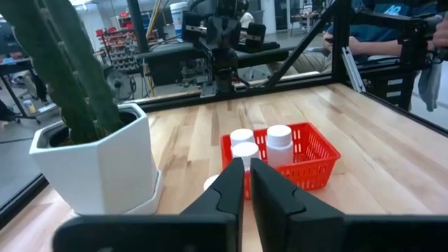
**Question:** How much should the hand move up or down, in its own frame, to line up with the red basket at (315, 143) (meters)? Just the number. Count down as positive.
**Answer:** 0.092

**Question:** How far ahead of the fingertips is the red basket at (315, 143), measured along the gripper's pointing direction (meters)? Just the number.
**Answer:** 0.237

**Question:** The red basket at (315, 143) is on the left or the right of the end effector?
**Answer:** right

